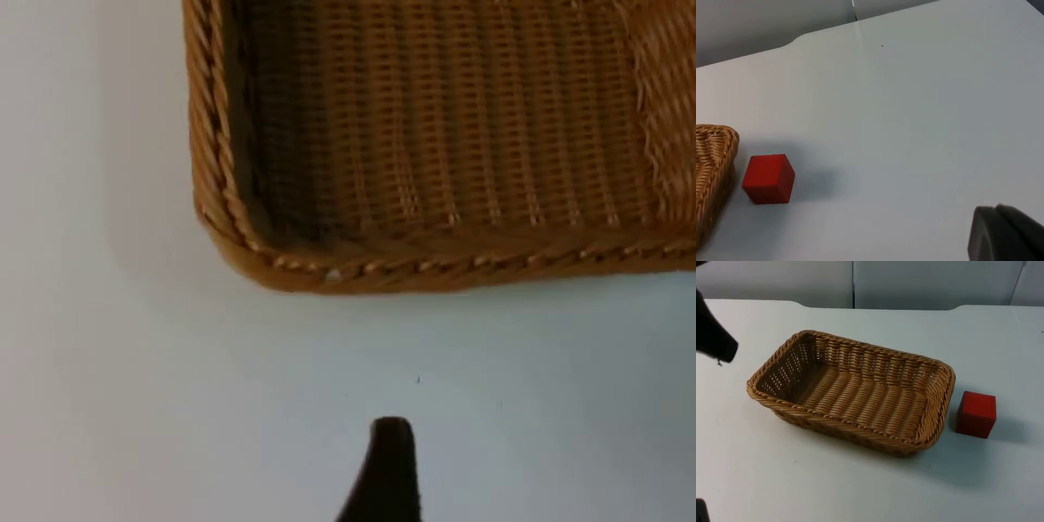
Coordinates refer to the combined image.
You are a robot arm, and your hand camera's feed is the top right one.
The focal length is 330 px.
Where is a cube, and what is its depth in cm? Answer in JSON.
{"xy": [768, 178], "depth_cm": 43.3}
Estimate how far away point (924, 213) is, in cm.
42.0
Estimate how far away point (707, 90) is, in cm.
65.8
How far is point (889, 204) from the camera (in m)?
0.435
